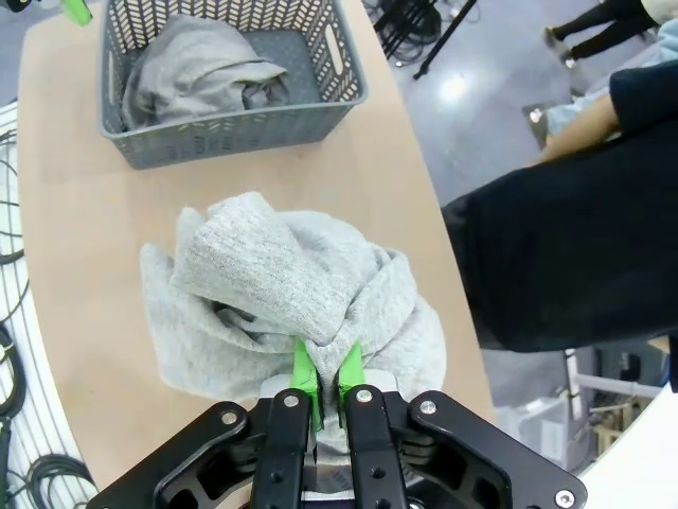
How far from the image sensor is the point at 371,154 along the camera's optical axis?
551mm

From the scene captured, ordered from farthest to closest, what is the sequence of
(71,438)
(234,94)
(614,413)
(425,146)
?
(614,413), (425,146), (71,438), (234,94)

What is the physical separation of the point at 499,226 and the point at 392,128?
0.240 m

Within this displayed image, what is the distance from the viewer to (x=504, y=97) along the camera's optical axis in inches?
72.20

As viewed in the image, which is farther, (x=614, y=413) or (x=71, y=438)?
(x=614, y=413)

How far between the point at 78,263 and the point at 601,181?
0.695 meters

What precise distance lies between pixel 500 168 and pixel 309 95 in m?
1.488

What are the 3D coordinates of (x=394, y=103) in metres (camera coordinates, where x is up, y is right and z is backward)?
(0.259, 0.087, -0.574)

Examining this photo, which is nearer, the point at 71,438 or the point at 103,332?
the point at 103,332

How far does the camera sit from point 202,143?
1.383ft

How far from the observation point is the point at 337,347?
12.4 cm

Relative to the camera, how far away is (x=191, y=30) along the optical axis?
41.0 centimetres

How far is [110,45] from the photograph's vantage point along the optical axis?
36.3cm

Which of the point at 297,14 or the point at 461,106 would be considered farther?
the point at 461,106

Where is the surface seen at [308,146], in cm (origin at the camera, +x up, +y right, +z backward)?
(16.7, -4.3, -52.3)

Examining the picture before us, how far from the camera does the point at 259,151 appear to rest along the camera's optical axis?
0.501m

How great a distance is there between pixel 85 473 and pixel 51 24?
74.7 cm

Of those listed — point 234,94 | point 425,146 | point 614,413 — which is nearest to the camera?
point 234,94

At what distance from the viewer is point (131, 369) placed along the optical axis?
41.9 cm

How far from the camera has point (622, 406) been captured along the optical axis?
5.662 ft

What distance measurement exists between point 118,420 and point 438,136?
1.635m

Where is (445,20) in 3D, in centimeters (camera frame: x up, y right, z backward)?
(137.0, 59.0, -179.5)

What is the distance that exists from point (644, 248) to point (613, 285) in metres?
0.071
